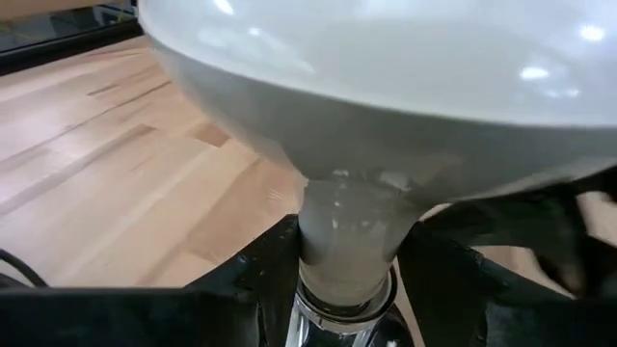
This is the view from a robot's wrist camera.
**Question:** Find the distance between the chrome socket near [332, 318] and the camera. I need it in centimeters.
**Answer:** The chrome socket near [332, 318] appears at a camera distance of 10.7 cm.

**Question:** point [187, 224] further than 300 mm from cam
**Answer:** no

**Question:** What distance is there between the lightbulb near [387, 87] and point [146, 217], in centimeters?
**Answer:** The real-world distance between the lightbulb near [387, 87] and point [146, 217] is approximately 21.8 cm.

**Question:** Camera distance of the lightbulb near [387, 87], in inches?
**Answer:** Relative to the camera, the lightbulb near [387, 87] sits at a depth of 1.8 in.

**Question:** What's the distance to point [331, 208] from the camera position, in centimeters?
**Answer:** In this image, the depth of point [331, 208] is roughly 7.3 cm.

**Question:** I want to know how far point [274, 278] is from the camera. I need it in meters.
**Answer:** The depth of point [274, 278] is 0.070 m.

